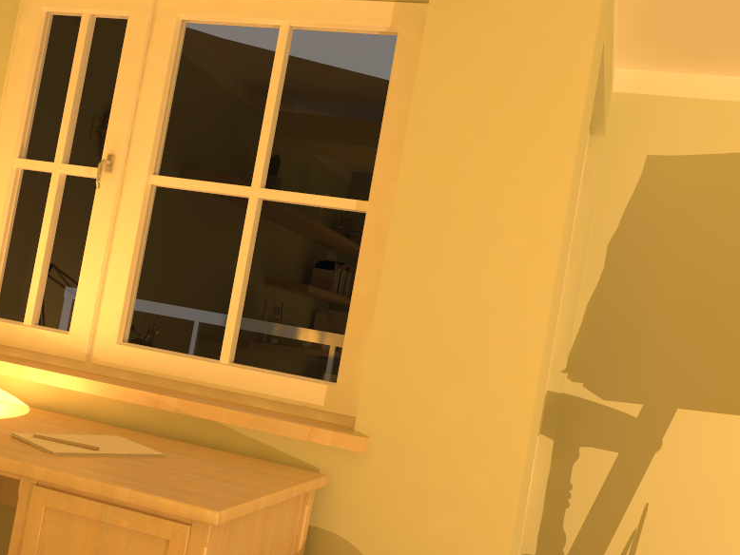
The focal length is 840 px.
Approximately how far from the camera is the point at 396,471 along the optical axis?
223cm

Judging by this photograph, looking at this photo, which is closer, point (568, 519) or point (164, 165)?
point (164, 165)

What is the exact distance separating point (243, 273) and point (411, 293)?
0.58 m

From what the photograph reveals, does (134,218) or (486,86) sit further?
(134,218)

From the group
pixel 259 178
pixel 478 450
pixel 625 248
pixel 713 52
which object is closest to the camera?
pixel 478 450

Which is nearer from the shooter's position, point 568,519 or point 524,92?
point 524,92

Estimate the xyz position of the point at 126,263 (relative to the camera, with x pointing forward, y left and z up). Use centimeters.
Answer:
(267, 78, 4)

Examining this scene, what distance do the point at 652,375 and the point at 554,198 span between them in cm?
150

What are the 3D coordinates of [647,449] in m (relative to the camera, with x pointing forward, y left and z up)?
(3.38, -1.11, -0.69)

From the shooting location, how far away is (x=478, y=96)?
2.29 metres

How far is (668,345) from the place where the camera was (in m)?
3.41

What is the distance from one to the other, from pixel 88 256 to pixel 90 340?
10.8 inches

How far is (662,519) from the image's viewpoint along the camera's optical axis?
3336 millimetres

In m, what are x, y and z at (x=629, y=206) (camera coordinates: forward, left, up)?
(3.52, -1.07, 0.29)

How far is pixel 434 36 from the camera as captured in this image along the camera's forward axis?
235cm

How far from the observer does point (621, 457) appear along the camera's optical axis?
11.2ft

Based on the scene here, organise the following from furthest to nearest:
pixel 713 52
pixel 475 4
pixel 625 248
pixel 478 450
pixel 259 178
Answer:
pixel 625 248 > pixel 713 52 > pixel 259 178 > pixel 475 4 > pixel 478 450

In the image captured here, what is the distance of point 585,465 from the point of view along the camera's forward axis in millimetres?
3438

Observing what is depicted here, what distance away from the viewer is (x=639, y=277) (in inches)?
137

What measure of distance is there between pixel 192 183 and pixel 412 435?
106 cm

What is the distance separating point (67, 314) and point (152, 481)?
1.15 m

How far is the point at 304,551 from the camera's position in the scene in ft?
7.45

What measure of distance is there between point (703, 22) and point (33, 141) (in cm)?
236
